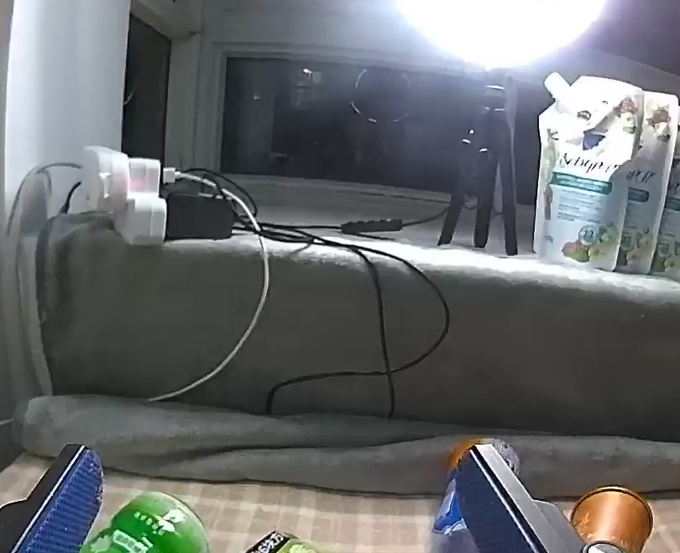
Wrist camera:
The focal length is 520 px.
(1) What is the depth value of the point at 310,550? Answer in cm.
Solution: 25 cm
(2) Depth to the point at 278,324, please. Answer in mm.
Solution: 429 mm
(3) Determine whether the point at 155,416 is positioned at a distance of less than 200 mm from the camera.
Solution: no
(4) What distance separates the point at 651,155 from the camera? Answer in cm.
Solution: 52 cm
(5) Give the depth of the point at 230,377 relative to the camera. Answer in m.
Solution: 0.44 m
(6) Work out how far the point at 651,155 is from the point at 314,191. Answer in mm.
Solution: 772 mm
